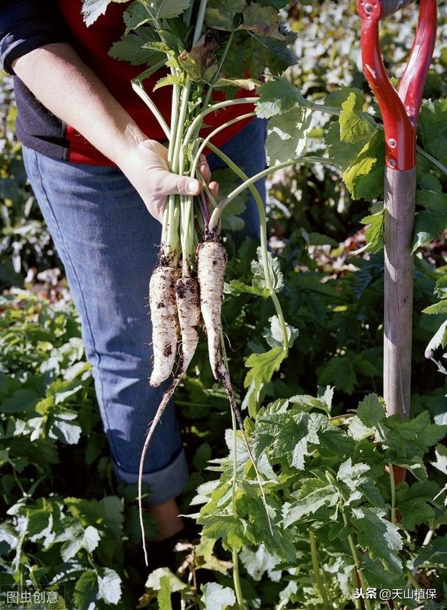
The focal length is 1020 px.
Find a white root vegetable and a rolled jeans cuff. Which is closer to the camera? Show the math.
White root vegetable: pixel (188, 351), depth: about 180.0 cm
Rolled jeans cuff: pixel (160, 480), depth: about 221.7 cm
Compare the depths: 180.0 < 221.7
Closer to the camera: white root vegetable
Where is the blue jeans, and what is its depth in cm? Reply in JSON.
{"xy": [121, 298], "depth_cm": 202.0}
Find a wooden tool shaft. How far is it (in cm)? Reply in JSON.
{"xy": [398, 291], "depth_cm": 171.2}
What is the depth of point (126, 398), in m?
2.12
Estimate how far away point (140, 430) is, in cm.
216.4
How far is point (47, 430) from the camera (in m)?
2.23
